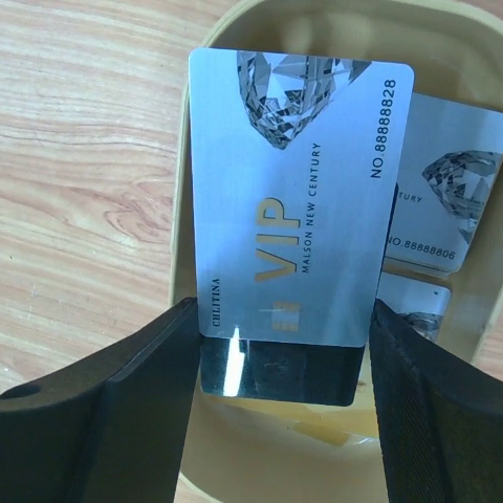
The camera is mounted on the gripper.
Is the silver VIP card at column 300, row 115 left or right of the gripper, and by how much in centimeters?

0.6 to the right

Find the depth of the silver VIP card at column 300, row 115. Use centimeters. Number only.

11.0

